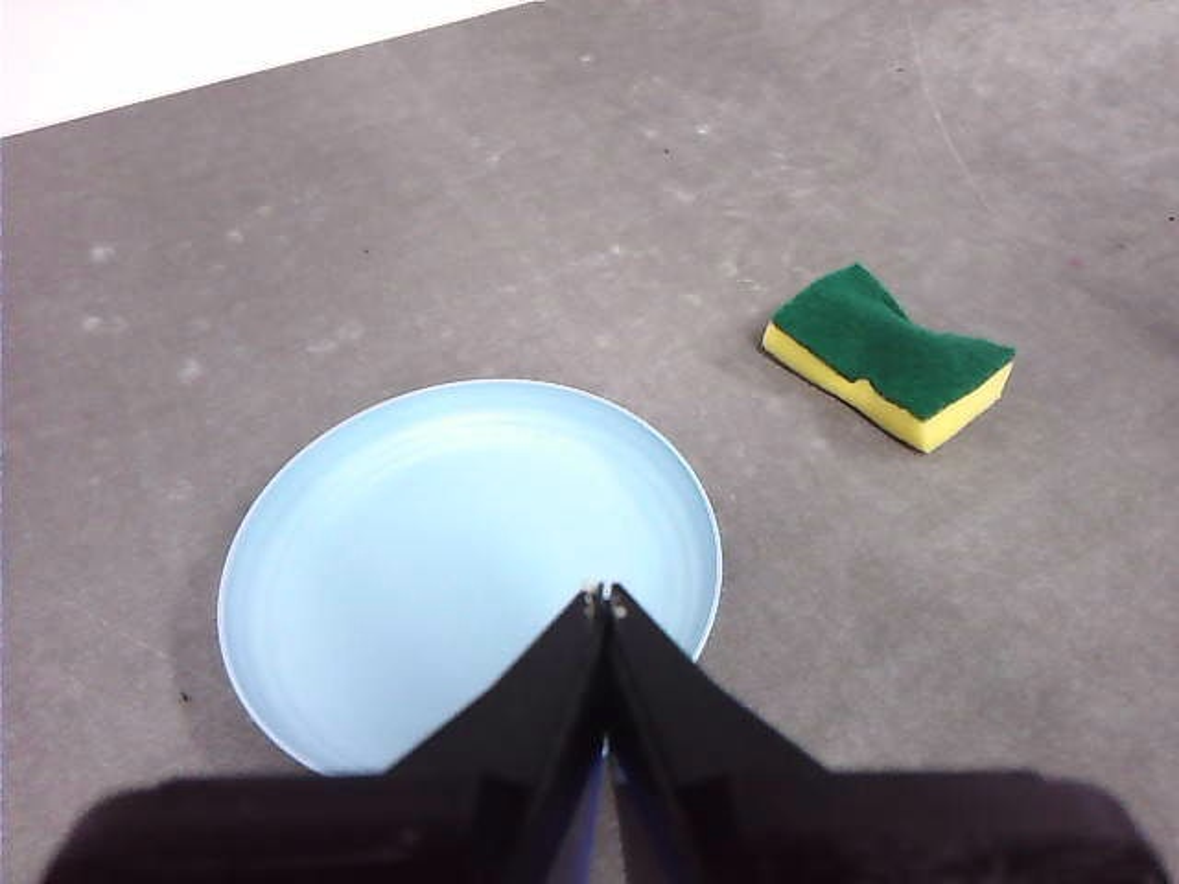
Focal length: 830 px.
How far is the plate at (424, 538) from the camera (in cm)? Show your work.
Real span ≈ 20.3 cm
Opposite edges: (221, 644), (693, 473)
Span in the image = √((693 − 221)² + (644 − 473)²) = 502 px
Distance = focal length × real span ÷ span in the image = 830 × 20.3 ÷ 502 = 33.6 cm
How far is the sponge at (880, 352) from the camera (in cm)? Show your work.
Real span ≈ 10.9 cm
Opposite edges: (788, 302), (984, 409)
Span in the image = √((984 − 788)² + (409 − 302)²) = 223 px
Distance = focal length × real span ÷ span in the image = 830 × 10.9 ÷ 223 = 40.6 cm
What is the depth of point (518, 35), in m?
0.74
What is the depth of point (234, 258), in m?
0.52
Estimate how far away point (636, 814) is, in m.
0.10
